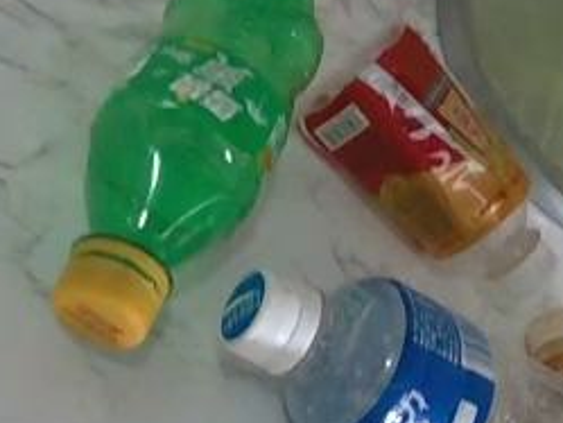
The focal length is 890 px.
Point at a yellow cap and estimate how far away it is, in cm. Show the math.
Position in the image: (109, 290)
Edges: (64, 269), (155, 315)
Size in the image = sqrt((155 - 64)^2 + (315 - 269)^2) = 102 px
Actual size ≈ 2.9 cm
Distance = focal length * actual size / size in the image = 890 * 2.9 / 102 = 25.3 cm
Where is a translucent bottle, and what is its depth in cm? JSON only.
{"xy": [392, 381], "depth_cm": 28.3}
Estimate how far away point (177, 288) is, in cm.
31.4
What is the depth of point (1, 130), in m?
0.295
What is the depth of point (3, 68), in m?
0.305
